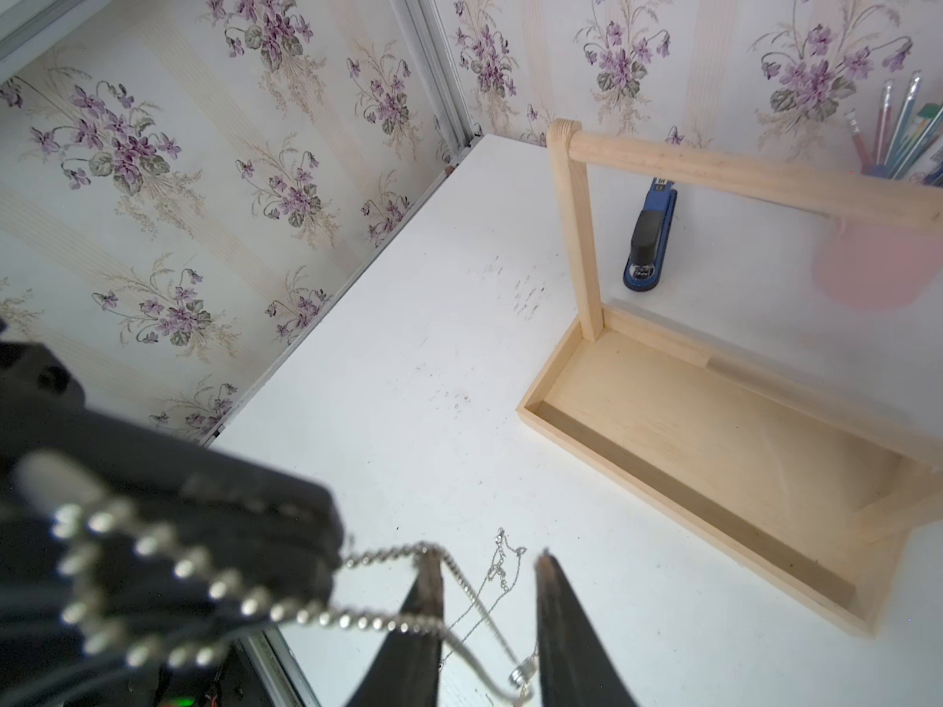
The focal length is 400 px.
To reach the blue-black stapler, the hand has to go right.
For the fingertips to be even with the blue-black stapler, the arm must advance 400 millimetres.
